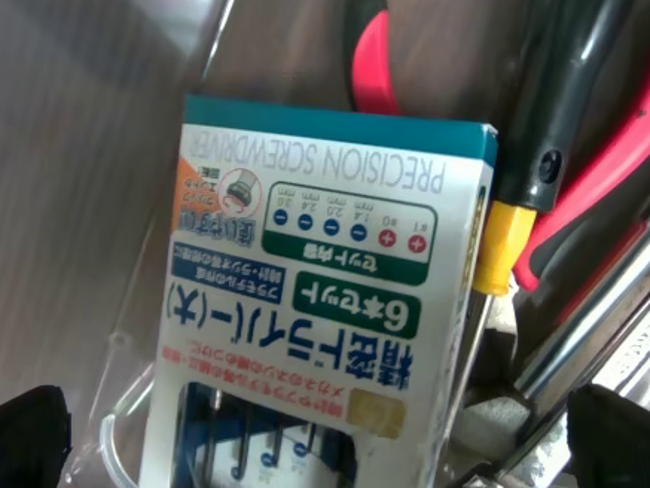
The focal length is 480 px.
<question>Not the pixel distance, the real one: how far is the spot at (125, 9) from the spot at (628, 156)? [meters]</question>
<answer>~0.151 m</answer>
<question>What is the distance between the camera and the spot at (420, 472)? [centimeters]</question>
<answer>~10.0 cm</answer>
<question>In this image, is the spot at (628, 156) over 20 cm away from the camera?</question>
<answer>nope</answer>
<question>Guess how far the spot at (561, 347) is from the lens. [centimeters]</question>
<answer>~12.0 cm</answer>
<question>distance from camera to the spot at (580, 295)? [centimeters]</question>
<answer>~12.1 cm</answer>
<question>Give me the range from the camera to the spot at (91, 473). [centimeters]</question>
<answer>~19.3 cm</answer>
